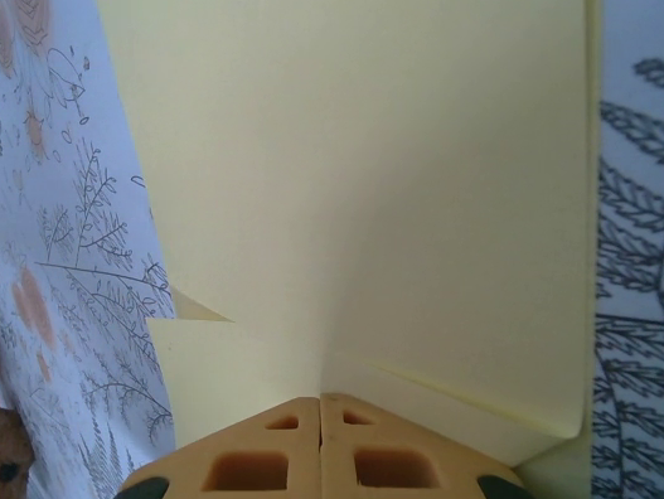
Quick one: depth of the surface at [177, 420]?
Answer: 6.0 in.
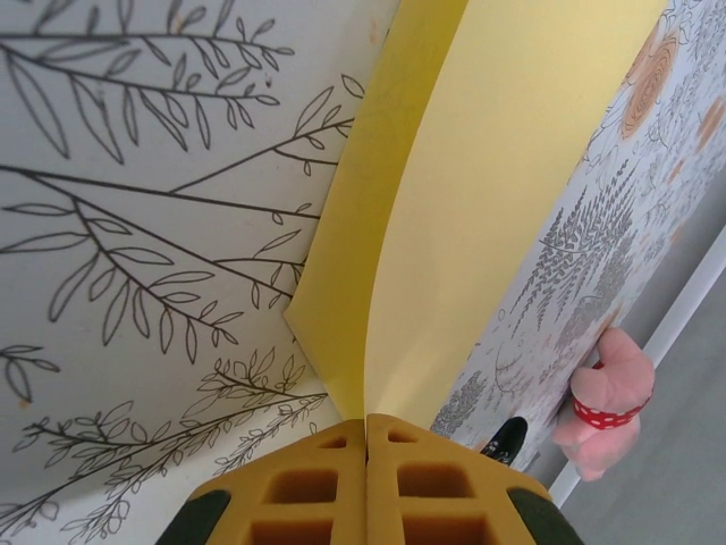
Quick one: depth of the table at [137, 285]?
Answer: 2.4 in.
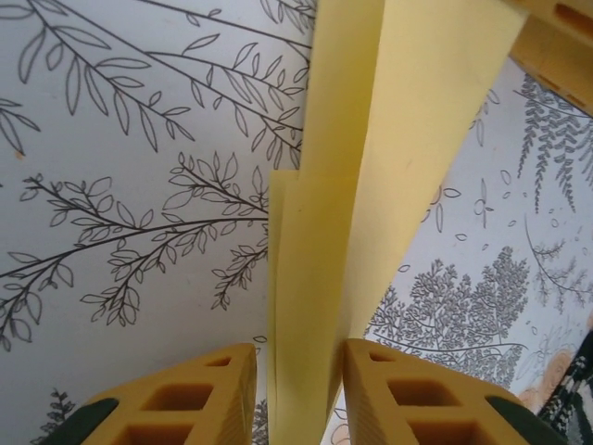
Quick one: depth of the surface at [431, 285]?
Answer: 5.4 in.
